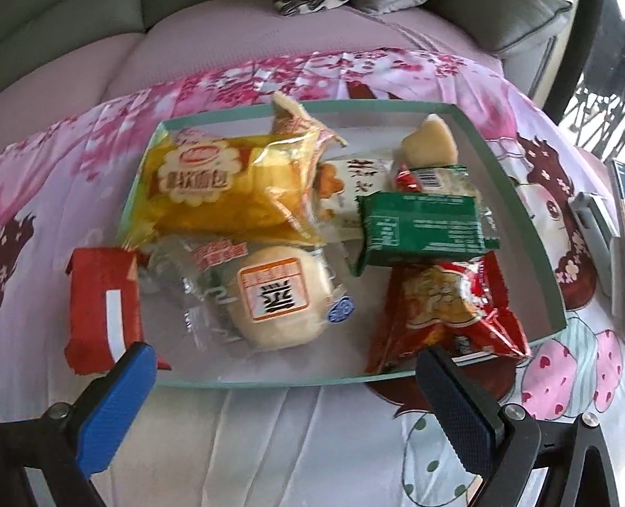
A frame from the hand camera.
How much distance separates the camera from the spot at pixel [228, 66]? Depth: 37.2 centimetres.
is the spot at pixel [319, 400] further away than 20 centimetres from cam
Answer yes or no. No.
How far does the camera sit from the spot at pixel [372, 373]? Maybe 16.5 centimetres.
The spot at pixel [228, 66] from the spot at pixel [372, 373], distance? My estimate is 41.7 centimetres.
